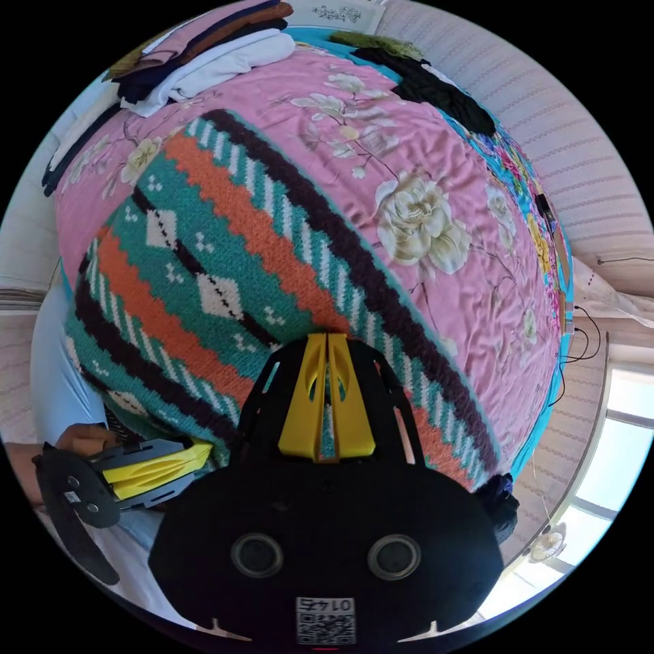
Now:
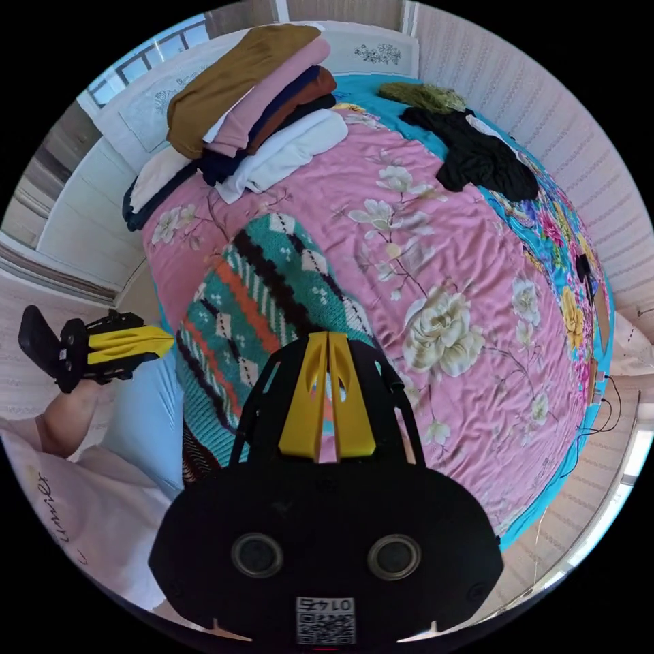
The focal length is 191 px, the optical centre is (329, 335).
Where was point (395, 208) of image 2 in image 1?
[347, 103]
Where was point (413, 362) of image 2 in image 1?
[395, 253]
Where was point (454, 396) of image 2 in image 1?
[453, 300]
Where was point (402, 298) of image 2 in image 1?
[368, 176]
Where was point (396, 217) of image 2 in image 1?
[349, 109]
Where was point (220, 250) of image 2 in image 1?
[126, 158]
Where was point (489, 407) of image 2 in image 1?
[490, 317]
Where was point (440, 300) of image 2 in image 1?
[414, 185]
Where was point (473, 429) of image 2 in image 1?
[478, 345]
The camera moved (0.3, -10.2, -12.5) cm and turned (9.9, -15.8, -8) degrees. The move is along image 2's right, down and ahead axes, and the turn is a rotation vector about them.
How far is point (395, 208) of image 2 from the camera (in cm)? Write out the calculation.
Match in image 1: (347, 103)
Lens distortion: too large to triangulate
Estimated depth ≈ 36.0 cm
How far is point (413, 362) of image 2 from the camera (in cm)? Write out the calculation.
Match in image 1: (395, 253)
Lens distortion: too large to triangulate
Estimated depth ≈ 32.5 cm
